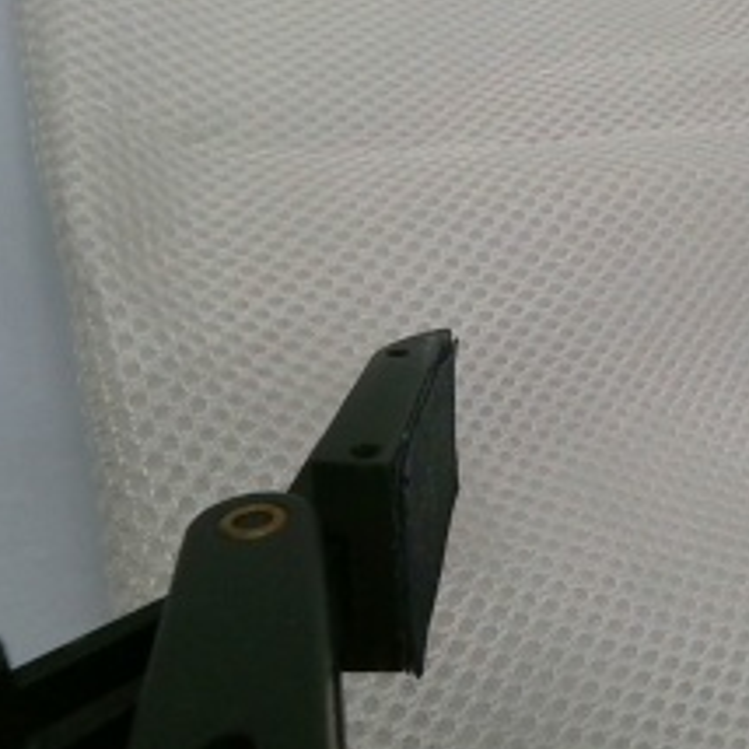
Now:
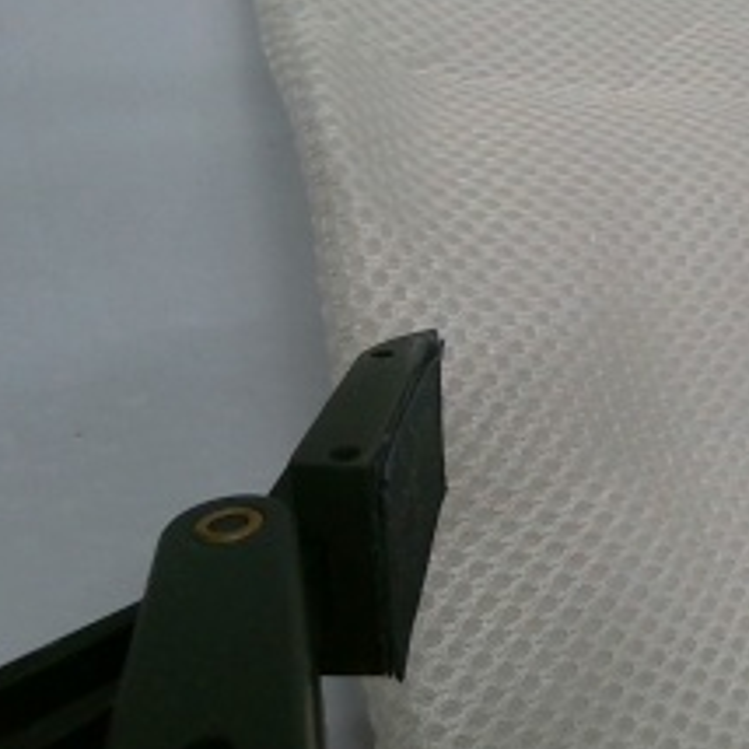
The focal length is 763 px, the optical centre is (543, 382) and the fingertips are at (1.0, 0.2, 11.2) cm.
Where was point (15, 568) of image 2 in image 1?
out of view
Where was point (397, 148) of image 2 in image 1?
[166, 229]
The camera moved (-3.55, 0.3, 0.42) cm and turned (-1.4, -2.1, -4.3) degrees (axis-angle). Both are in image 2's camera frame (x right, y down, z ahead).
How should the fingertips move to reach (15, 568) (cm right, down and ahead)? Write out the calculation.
In image 1: out of view, so can't triangulate
Estimated depth ≈ 11.9 cm
Right of the camera = (x - centre x) * depth / focal length = (15 - 543) * 11.9 / 763 = -8.2 cm
Down from the camera = (y - centre y) * depth / focal length = (568 - 382) * 11.9 / 763 = 2.9 cm
From the fingertips = (right, down, depth) - fingertips = (-8.2, 2.9, 11.9) - (1.0, 0.2, 11.2) = (-9.2, 2.7, 0.7) cm
Would the fingertips close on that exact spot? no
